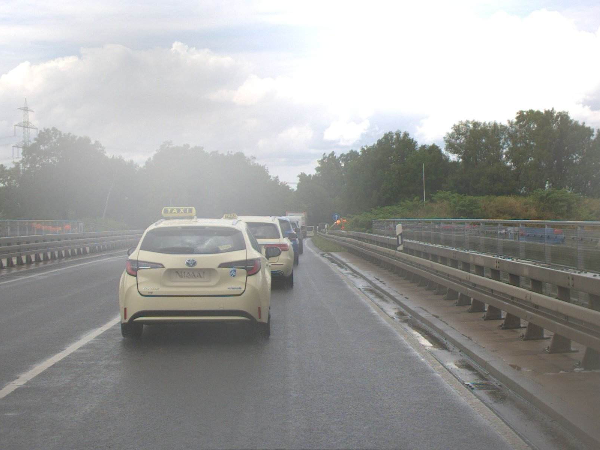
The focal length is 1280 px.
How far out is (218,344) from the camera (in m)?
14.6

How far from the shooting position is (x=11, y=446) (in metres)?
8.32

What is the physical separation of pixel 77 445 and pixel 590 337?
14.3 ft

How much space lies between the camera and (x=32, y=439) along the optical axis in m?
8.53

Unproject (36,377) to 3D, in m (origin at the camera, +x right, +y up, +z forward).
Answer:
(-2.41, -1.38, 11.77)

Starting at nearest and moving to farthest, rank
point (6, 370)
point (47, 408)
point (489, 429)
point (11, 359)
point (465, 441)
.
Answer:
point (465, 441) < point (489, 429) < point (47, 408) < point (6, 370) < point (11, 359)

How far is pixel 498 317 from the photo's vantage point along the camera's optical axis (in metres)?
16.6

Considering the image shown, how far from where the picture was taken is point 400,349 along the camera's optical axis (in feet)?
46.2

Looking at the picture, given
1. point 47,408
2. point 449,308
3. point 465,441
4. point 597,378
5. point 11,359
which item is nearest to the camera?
point 465,441

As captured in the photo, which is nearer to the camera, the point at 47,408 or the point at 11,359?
the point at 47,408

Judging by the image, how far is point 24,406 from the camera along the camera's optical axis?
9.92m

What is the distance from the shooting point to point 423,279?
2610 cm

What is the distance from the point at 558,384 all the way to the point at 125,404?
11.8ft

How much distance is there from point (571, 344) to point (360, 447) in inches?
194

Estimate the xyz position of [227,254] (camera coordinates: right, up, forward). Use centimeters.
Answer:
(-80, -33, 1430)

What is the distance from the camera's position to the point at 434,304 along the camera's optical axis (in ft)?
66.0

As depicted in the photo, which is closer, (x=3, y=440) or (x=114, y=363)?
(x=3, y=440)

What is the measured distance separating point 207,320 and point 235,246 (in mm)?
1262

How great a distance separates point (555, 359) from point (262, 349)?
11.3 feet

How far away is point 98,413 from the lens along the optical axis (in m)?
9.71

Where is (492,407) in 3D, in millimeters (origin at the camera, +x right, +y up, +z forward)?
(1511, -1421, 10078)

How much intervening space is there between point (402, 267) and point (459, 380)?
64.2ft

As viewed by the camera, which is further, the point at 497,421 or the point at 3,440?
the point at 497,421
